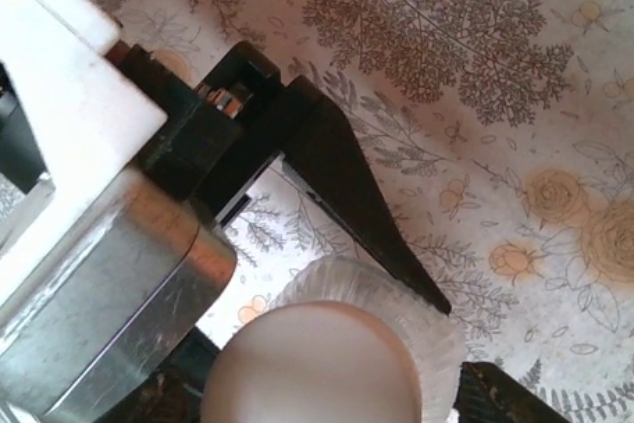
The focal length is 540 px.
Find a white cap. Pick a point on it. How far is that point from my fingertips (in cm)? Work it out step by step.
Where the fingertips would meet: at (323, 392), depth ≈ 9.6 cm
White cap: at (310, 415), depth ≈ 9.2 cm
Ahead = object depth − fingertip depth = 9.2 − 9.6 = -0.4 cm
Right of the fingertips ≈ -0.2 cm
Down from the fingertips ≈ 0.3 cm
Distance = √(ahead² + right² + down²) = √((-0.4)² + (-0.2)² + 0.3²) = 0.5 cm
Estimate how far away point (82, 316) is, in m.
0.082
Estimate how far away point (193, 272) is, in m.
0.086
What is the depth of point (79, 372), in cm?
8.4
